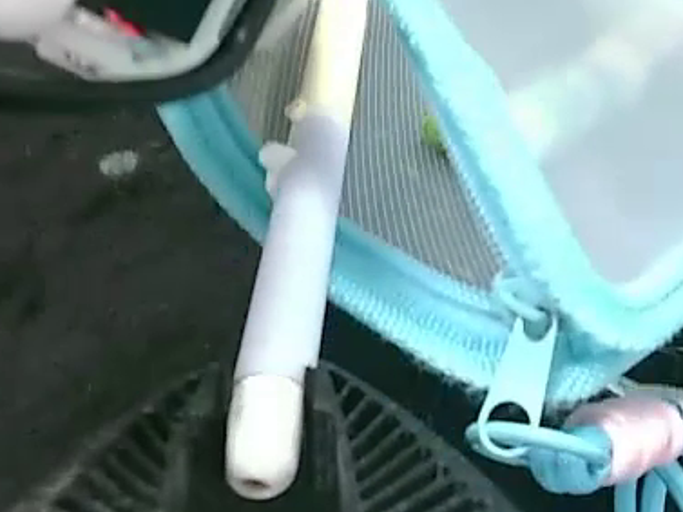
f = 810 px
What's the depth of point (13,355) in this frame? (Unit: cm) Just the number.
22.7

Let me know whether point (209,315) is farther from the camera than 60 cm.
No

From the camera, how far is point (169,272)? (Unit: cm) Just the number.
24.3

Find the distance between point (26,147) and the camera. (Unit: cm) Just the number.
26.1

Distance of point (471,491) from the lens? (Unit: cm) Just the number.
9.9

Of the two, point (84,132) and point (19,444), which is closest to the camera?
point (19,444)

